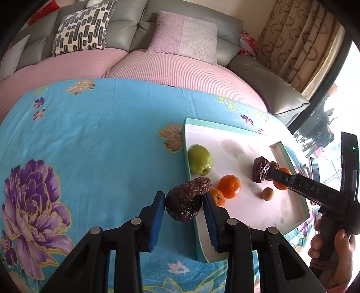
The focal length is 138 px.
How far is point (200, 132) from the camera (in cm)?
26.9
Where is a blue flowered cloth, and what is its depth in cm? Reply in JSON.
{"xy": [95, 135], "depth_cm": 20.1}
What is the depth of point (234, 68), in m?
0.759
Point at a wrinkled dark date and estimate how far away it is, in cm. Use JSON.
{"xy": [187, 199], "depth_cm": 11.5}
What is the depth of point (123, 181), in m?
0.175
